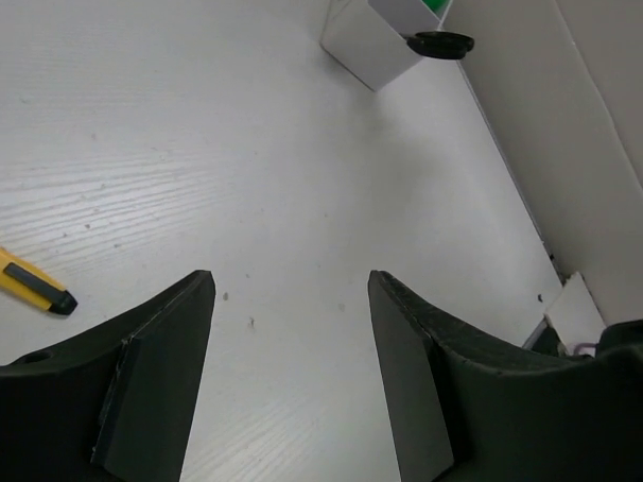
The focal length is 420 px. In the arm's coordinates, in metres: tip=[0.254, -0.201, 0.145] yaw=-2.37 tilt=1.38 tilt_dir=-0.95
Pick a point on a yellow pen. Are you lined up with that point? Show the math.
Yellow pen: at (10, 272)
Going straight down, the gripper lands at: (160, 340)
Error right in the image ≈ -0.084 m
Error up in the image ≈ 0.023 m
Image right, in the arm's axes = (cos(yaw), sin(yaw)) = (cos(-2.37), sin(-2.37)) = (-0.717, -0.697)
Image up, in the arm's axes = (-sin(yaw), cos(yaw)) = (0.697, -0.717)
Move = error right * image right + error up * image up = -0.084 * (-0.717, -0.697) + 0.023 * (0.697, -0.717) = (0.076, 0.042) m
New position = tip + move = (0.254, -0.201) + (0.076, 0.042) = (0.330, -0.159) m
Length of the move = sqrt(0.076^2 + 0.042^2) = 0.087 m
Lined up (within 0.02 m)? 0.087 >= 0.02, so no
